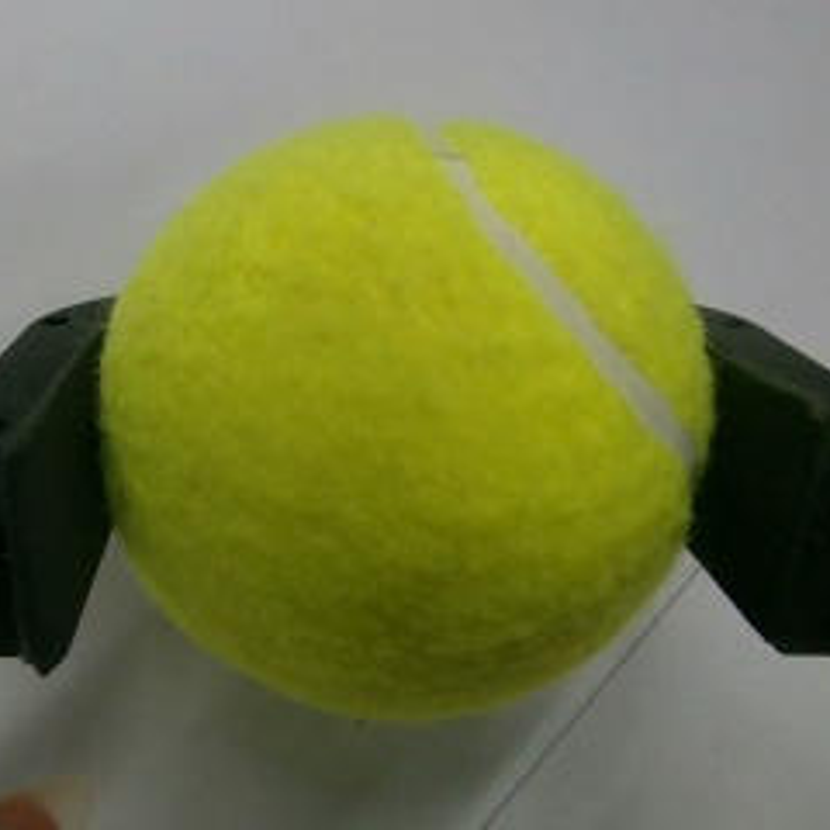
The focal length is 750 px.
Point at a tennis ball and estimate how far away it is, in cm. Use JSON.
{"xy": [409, 389], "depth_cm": 5.1}
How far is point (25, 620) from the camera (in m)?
0.075
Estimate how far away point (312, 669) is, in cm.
6.5
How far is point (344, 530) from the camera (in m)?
0.055
